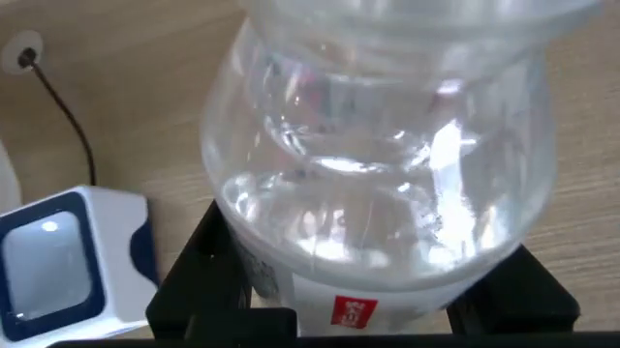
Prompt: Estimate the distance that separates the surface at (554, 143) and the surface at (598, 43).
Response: Just about 0.093 metres.

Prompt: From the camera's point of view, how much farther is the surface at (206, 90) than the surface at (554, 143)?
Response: Approximately 0.068 metres.

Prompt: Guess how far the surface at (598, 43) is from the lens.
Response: Maybe 0.249 metres.

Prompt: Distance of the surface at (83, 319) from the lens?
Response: Looks like 0.205 metres.

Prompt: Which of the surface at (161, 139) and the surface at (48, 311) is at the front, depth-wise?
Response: The surface at (48, 311) is closest.

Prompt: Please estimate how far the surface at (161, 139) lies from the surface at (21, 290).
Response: About 0.150 metres apart.

